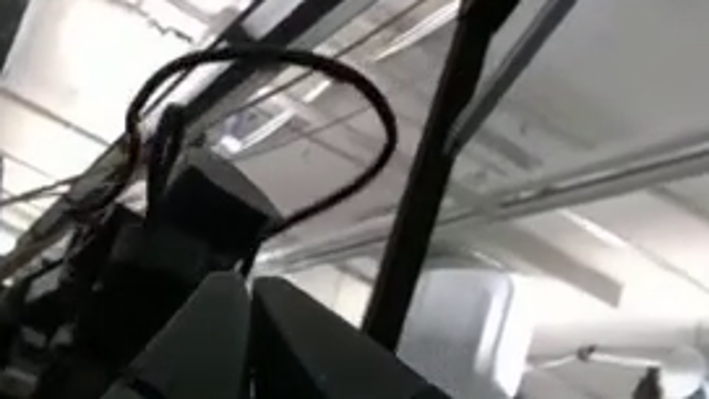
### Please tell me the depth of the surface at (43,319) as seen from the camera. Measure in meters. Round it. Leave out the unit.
0.39

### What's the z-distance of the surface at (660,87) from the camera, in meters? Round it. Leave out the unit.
3.23

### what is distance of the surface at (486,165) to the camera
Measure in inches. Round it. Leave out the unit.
155

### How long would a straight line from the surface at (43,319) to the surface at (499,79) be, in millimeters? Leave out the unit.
699

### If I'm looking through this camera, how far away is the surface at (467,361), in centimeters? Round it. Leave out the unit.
428

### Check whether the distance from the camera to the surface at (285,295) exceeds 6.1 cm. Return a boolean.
True

